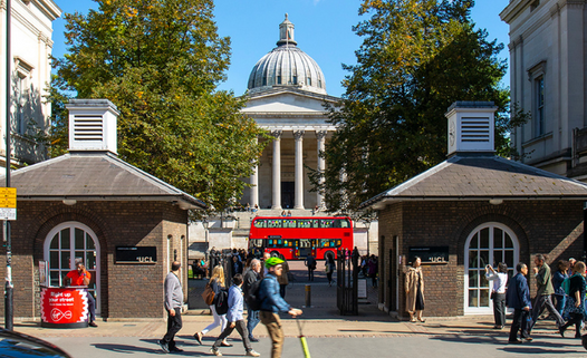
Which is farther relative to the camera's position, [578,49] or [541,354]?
[578,49]

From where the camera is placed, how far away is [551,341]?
42.0 feet

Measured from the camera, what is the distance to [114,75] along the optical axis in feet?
83.4

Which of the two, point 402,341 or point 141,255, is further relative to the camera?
point 141,255

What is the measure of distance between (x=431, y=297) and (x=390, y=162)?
991cm

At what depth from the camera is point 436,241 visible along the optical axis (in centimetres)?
1575

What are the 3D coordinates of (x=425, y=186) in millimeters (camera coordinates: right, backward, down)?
(3371, -15586, 199)

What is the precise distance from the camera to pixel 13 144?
30.3m

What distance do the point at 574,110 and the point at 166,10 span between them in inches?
732

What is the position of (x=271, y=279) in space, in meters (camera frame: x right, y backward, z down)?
(-0.34, -9.60, 1.56)

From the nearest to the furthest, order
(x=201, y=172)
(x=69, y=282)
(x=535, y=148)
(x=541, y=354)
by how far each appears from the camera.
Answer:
(x=541, y=354) → (x=69, y=282) → (x=201, y=172) → (x=535, y=148)

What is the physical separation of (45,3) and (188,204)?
22809 mm

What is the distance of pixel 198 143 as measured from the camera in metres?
23.5

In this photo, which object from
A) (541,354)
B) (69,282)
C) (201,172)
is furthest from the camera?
(201,172)

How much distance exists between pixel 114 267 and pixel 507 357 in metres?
9.78

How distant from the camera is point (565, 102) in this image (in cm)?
2800

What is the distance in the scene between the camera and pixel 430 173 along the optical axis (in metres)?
16.4

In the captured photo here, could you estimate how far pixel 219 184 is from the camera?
26333 mm

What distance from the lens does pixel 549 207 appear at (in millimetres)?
15802

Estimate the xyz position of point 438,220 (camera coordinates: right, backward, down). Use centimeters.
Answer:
(373, -1579, 107)

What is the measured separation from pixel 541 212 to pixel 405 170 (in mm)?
8938

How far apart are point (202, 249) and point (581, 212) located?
37.3 metres

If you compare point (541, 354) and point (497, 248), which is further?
point (497, 248)
